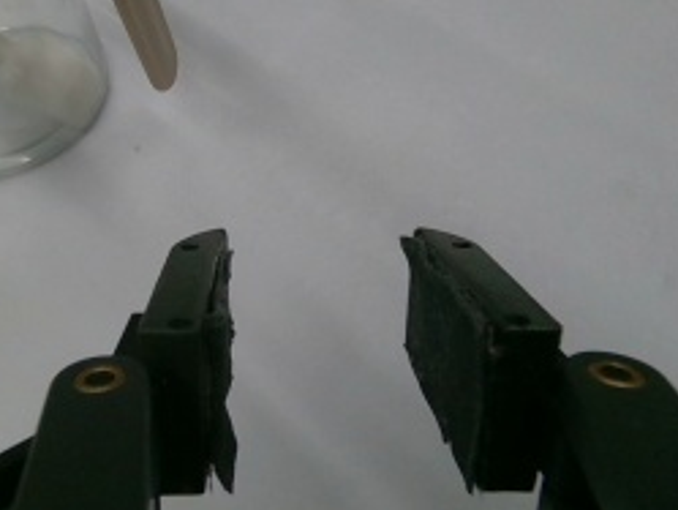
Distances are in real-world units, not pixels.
distance from the point at (69,426) to the point at (298,192) is roughly 13.8 cm
In camera coordinates, the point at (646,249) has a depth of 18.5 cm.
Of the point at (69,426) and the point at (151,129), the shallower in depth is the point at (69,426).
The point at (540,241) sits 18.5 cm from the camera.
The camera depth at the point at (298,192) is 19.0 cm.
